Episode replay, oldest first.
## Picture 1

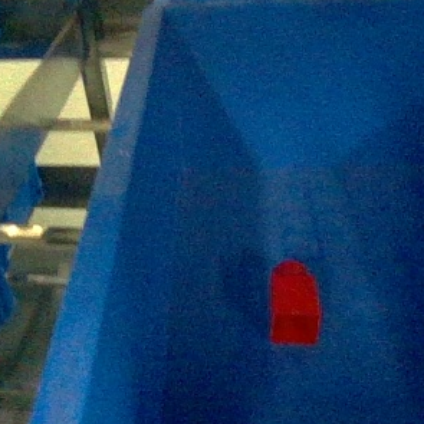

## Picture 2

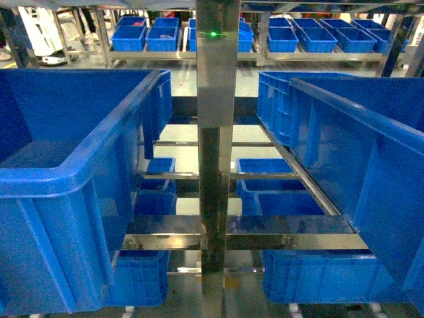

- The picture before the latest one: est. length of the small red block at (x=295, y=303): 0.060 m
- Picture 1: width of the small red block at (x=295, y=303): 0.033 m
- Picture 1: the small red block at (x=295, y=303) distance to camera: 0.395 m
